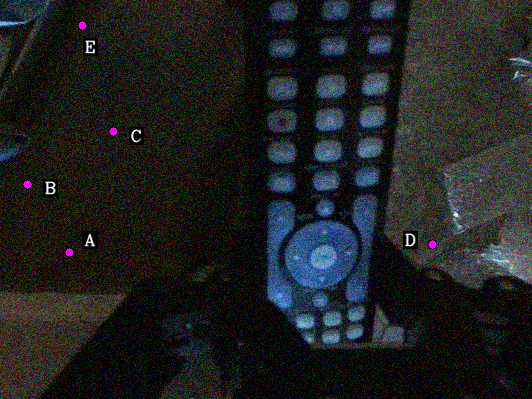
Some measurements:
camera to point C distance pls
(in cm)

88 centimeters

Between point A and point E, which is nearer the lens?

point E

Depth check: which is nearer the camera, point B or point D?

point D

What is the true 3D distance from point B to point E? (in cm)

37 centimeters

